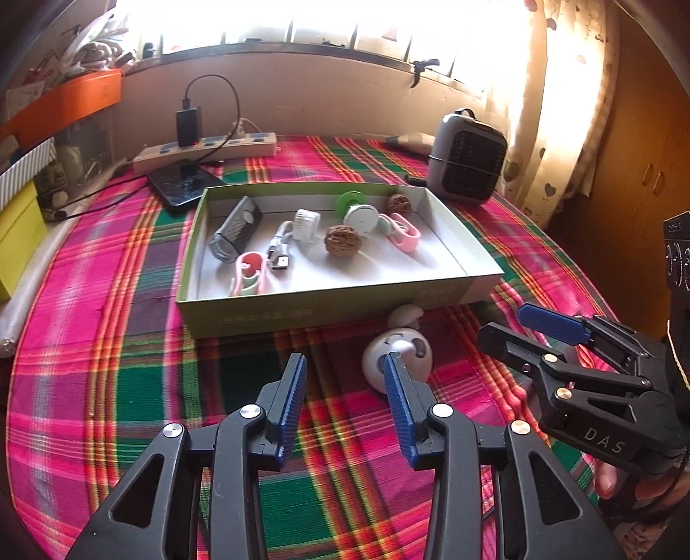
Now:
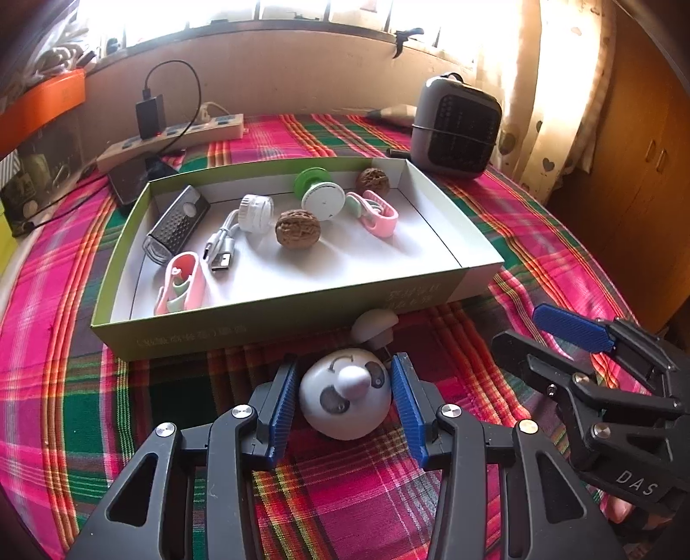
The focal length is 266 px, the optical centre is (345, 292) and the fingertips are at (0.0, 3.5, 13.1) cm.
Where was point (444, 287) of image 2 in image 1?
[457, 290]
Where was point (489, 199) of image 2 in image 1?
[493, 223]
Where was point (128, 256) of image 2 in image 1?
[195, 250]
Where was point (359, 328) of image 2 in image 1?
[397, 316]
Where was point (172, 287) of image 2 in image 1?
[243, 278]
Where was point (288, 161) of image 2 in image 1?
[327, 183]
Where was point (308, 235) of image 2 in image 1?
[352, 246]
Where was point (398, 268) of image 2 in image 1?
[422, 274]
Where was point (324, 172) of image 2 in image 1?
[360, 196]
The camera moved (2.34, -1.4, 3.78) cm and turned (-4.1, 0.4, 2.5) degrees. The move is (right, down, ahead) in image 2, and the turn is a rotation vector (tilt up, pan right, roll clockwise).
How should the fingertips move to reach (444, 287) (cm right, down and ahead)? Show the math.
In image 1: (457, 290)
Lens distortion: small
Without the rotation = (457, 290) rotated by (4.1, -0.4, -2.5) degrees = (455, 266)
Parallax in y = 266 − 287 = -21 px
Pixels from centre = 266 − 292 = -26 px
Depth = (focal length × move down − pixels from centre × move ahead) ÷ parallax = (266 × (-1.4) − (-26) × 3.78) ÷ (-21) = (-372.4 − (-98.28)) ÷ (-21) = -274.12 ÷ (-21) = 13.1 cm
Right of the camera ≈ 5.1 cm
Down from the camera ≈ -0.3 cm
From the fingertips = (right, down, depth) − fingertips = (5.1, -0.3, 13.1) − (0.0, 3.5, 13.1) = (5.1, -3.8, 0.0) cm
Between the fingers? no
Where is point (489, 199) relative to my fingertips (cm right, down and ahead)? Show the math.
In image 1: (493, 223)
Lens distortion: too large to triangulate
Depth ≈ 27.0 cm
Right of the camera ≈ 17.2 cm
Down from the camera ≈ -11.2 cm
From the fingertips = (right, down, depth) − fingertips = (17.2, -11.2, 27.0) − (0.0, 3.5, 13.1) = (17.2, -14.7, 13.9) cm
Between the fingers? no
